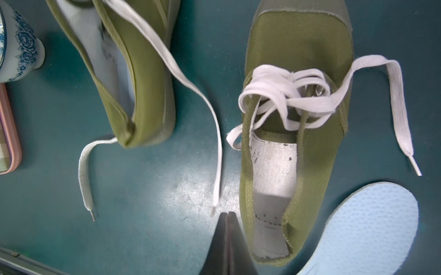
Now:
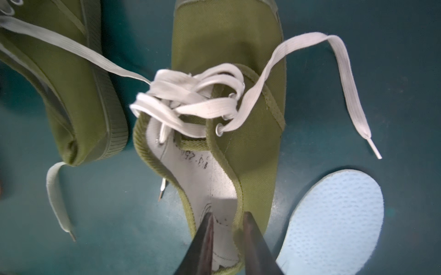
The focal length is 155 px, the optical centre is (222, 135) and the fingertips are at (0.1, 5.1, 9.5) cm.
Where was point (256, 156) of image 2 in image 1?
[319, 156]
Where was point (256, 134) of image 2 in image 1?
[323, 136]
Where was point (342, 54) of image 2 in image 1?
[396, 78]
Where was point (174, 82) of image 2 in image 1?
[282, 77]
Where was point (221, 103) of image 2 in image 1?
[327, 101]
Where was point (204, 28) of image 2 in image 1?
[285, 34]
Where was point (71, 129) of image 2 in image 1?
[127, 112]
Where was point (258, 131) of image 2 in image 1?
[325, 133]
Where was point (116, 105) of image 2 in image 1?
[170, 99]
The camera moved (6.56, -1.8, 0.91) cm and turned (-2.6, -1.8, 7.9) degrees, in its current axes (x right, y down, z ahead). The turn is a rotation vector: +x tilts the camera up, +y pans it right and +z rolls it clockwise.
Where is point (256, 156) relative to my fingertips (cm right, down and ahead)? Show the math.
Same point in image 1: (319, 156)
Lens distortion: small
With the camera's turn undone = (319, 156) rotated by (2.6, 1.8, -7.9) degrees = (327, 135)
Shift in x = 327 − 256 = 71 px
Pixels from centre = 327 − 222 = 105 px
Depth = (focal length × move right − pixels from centre × move ahead) / shift = (155 × 6.56 − 105 × 0.91) / 71 = (1016.8 − 95.55) / 71 = 921.25 / 71 = 13.0 cm
Right of the camera ≈ 2.9 cm
Down from the camera ≈ 1.6 cm
Offset = (right, down, depth) − fingertips = (2.9, 1.6, 13.0) − (0.1, 5.1, 9.5) = (2.8, -3.5, 3.5) cm
If I closed now, would that point be between the fingertips? no
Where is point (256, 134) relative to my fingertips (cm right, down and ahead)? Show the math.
Same point in image 1: (323, 136)
Lens distortion: small
With the camera's turn undone = (323, 136) rotated by (2.6, 1.8, -7.9) degrees = (329, 114)
Shift in x = 329 − 256 = 73 px
Pixels from centre = 329 − 222 = 107 px
Depth = (focal length × move right − pixels from centre × move ahead) / shift = (155 × 6.56 − 107 × 0.91) / 73 = (1016.8 − 97.37) / 73 = 919.43 / 73 = 12.6 cm
Right of the camera = (x − centre x) × depth / focal length = (256 − 222) × 12.6 / 155 = 2.8 cm
Down from the camera = (y − centre y) × depth / focal length = (134 − 135) × 12.6 / 155 = -0.1 cm
Offset = (right, down, depth) − fingertips = (2.8, -0.1, 12.6) − (0.1, 5.1, 9.5) = (2.7, -5.2, 3.1) cm
If I closed now, would that point be between the fingertips? no
